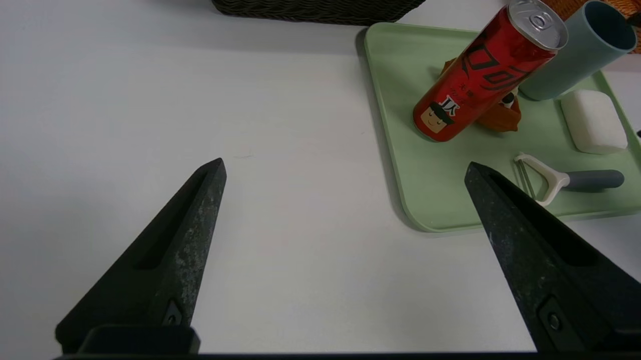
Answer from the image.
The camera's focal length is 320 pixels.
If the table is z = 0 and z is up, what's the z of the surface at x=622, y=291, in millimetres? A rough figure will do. It's 228 mm up.
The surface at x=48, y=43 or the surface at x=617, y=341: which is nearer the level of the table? The surface at x=48, y=43 is lower.
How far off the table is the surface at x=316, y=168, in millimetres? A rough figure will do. Its height is 0 mm.
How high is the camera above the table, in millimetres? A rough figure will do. The camera is at 285 mm.
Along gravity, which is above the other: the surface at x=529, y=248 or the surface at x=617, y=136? It's the surface at x=529, y=248.
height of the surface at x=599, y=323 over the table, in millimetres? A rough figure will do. Its height is 228 mm.
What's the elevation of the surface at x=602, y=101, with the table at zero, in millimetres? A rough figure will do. Its height is 29 mm.
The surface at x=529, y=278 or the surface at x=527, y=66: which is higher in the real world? It's the surface at x=529, y=278.
